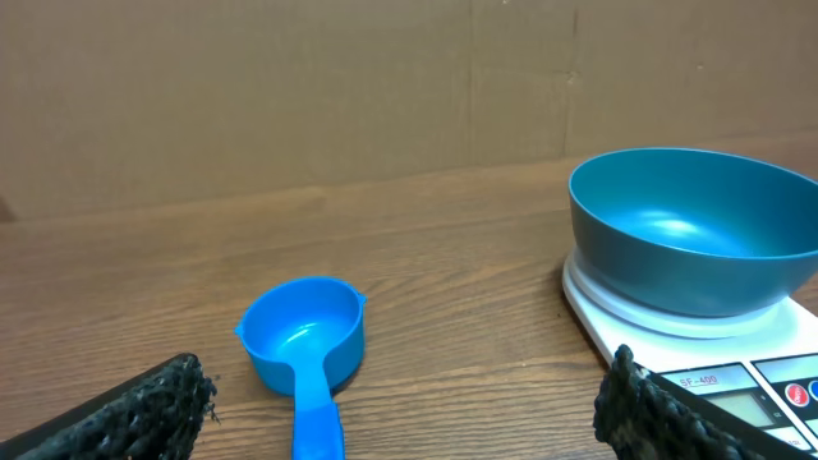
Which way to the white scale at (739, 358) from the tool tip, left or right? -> Right for the white scale.
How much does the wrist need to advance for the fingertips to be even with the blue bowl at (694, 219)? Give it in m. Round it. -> Something like 0.25 m.
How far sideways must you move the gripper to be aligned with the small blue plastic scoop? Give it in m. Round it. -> Best guess: 0.09 m to the left.
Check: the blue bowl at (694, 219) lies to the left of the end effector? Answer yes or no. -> No.
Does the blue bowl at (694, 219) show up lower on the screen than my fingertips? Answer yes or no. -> No.
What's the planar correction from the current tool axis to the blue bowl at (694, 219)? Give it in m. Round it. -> The in-plane displacement from the gripper axis to the blue bowl at (694, 219) amounts to 0.24 m to the right and 0.07 m down.
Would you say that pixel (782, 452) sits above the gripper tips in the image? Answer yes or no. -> No.
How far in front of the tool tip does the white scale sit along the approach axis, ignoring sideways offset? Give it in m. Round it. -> 0.13 m forward.
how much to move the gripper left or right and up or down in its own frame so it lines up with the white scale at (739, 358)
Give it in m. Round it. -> Move the gripper 0.21 m to the right and 0.12 m down.
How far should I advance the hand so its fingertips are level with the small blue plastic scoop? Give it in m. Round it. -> 0.19 m along the approach axis.
